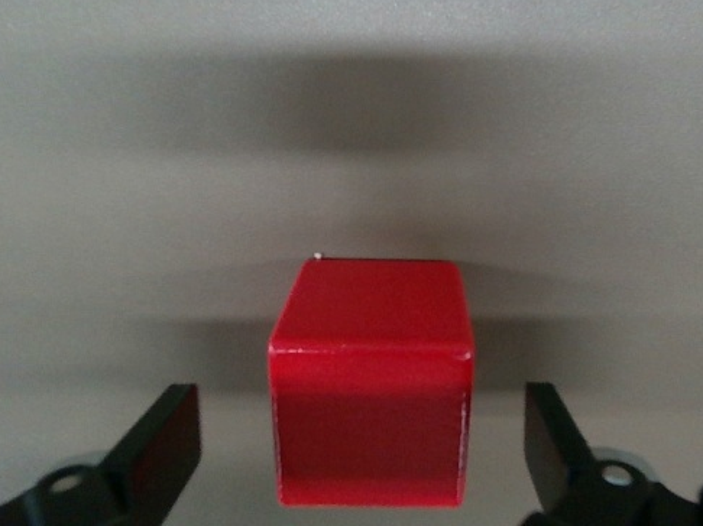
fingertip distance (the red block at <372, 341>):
4.3 cm
